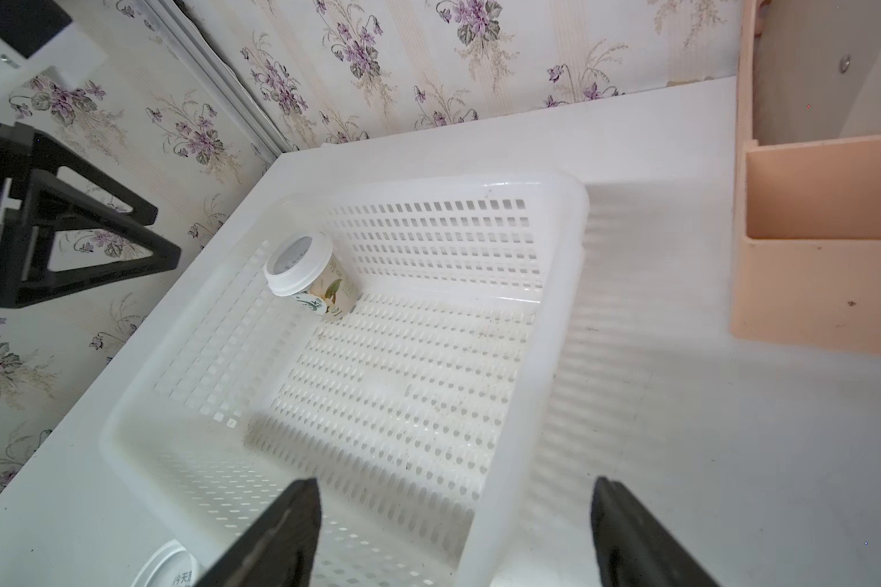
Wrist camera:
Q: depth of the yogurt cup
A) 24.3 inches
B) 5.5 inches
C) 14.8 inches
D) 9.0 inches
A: C
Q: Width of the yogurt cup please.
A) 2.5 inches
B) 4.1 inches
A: A
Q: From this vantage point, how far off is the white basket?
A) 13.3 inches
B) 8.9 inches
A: A
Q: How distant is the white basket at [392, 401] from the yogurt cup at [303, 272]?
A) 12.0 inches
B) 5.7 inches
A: B
